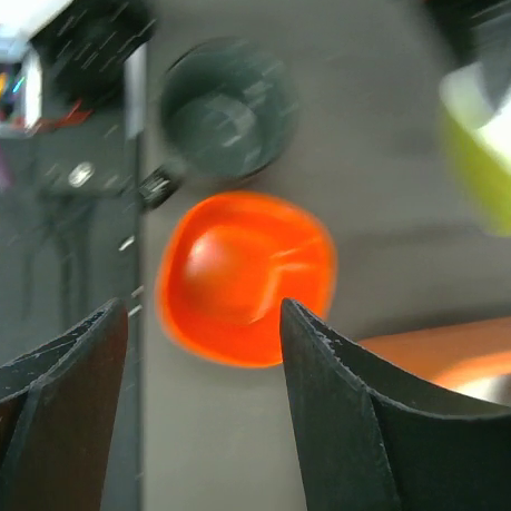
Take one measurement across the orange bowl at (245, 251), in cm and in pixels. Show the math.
Real size ≈ 11.5 cm
Edges: (222, 363), (270, 196)
Size in pixels = √((270 − 222)² + (363 − 196)²) = 174 px
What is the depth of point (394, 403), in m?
0.067
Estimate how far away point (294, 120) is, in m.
0.369
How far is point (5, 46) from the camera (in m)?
0.341
